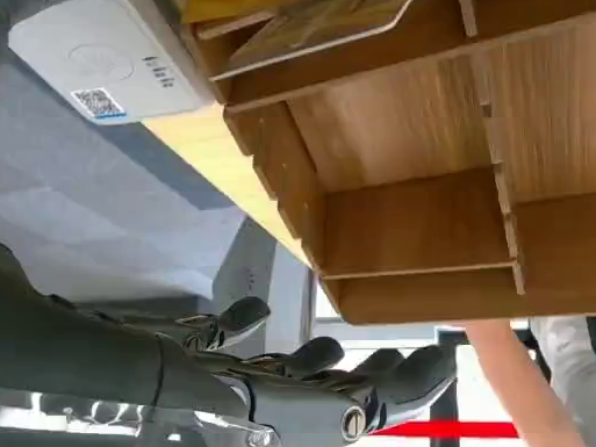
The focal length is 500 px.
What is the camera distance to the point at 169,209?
2.19m

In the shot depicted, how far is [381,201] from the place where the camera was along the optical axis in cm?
26.4

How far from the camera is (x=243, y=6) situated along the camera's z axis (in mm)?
178

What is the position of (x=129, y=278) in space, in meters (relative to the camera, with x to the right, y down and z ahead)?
(-1.005, 0.329, 3.059)

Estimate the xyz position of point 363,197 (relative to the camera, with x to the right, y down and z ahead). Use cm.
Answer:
(3.5, -1.4, 27.0)

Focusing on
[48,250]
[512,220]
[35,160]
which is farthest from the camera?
[48,250]

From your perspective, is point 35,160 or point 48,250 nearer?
point 35,160

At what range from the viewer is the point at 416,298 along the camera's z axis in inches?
10.14

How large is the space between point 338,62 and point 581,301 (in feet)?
0.50

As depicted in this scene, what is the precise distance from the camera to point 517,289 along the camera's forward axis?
0.23 m

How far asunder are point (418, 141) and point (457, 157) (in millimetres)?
21

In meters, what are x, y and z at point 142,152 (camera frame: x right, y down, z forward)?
(-0.538, -0.246, 1.779)

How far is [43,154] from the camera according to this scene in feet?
6.10

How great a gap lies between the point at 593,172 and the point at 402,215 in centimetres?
9.3

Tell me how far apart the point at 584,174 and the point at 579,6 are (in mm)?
110

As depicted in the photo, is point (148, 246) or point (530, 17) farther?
point (148, 246)

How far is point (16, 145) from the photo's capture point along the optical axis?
71.27 inches

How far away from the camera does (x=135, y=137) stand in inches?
67.06

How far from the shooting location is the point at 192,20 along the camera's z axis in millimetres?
186

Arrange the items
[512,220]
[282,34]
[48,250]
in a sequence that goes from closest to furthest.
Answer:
[282,34] < [512,220] < [48,250]

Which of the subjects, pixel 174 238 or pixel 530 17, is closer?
pixel 530 17

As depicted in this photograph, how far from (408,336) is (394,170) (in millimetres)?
3442

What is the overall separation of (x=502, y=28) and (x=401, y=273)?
14.1cm
